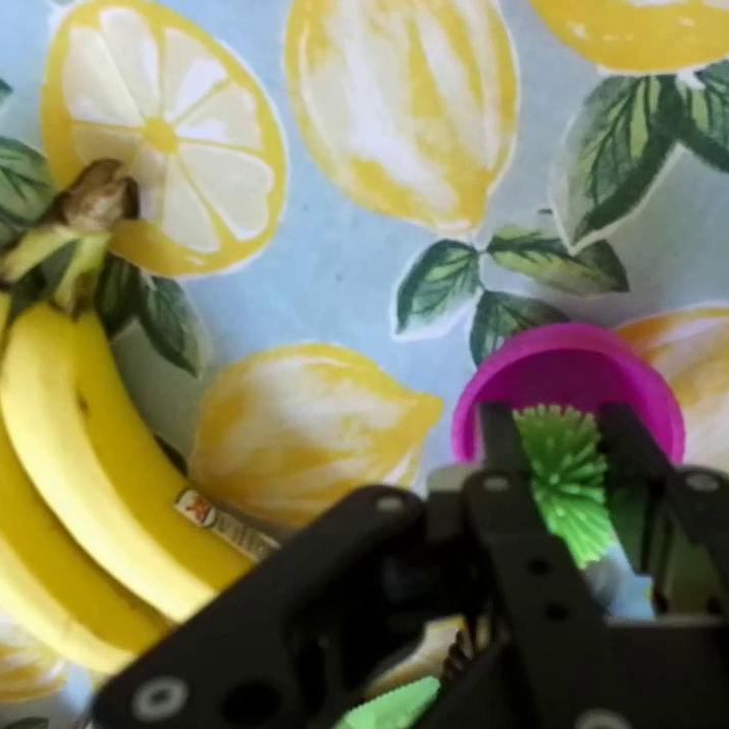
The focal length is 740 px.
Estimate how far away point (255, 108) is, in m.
0.21
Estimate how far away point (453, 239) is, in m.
0.22
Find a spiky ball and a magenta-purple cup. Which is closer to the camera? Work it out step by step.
Spiky ball: at (564, 487), depth ≈ 16.0 cm
Magenta-purple cup: at (560, 368), depth ≈ 19.8 cm
Compare the depths: 16.0 < 19.8
Closer: spiky ball
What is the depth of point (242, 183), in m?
0.22
